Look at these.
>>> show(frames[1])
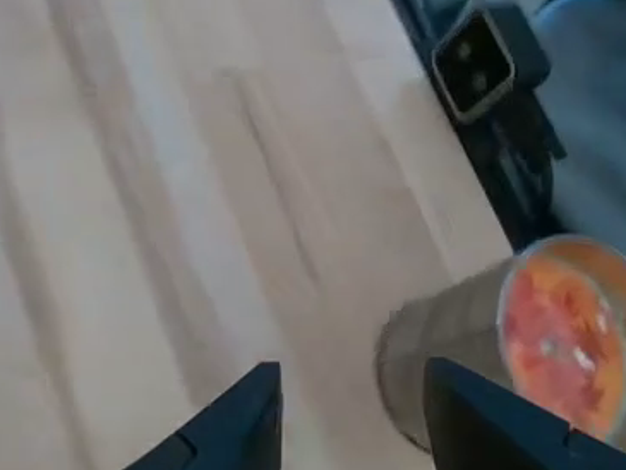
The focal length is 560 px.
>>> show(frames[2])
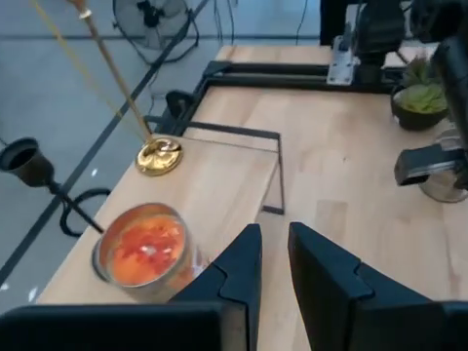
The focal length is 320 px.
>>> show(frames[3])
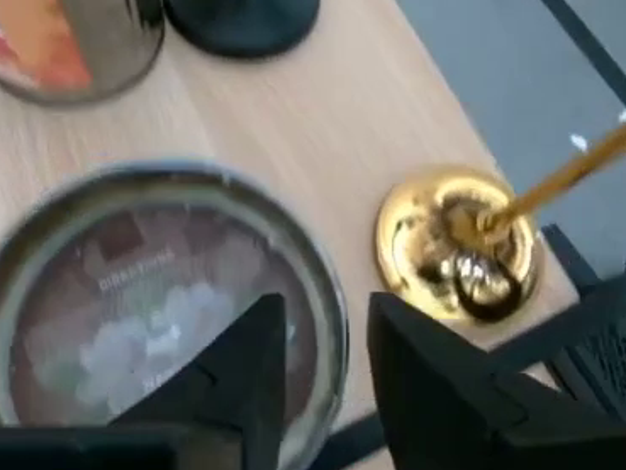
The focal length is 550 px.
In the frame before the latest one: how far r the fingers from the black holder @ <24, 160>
214 millimeters

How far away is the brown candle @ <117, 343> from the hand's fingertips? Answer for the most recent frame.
106 millimeters

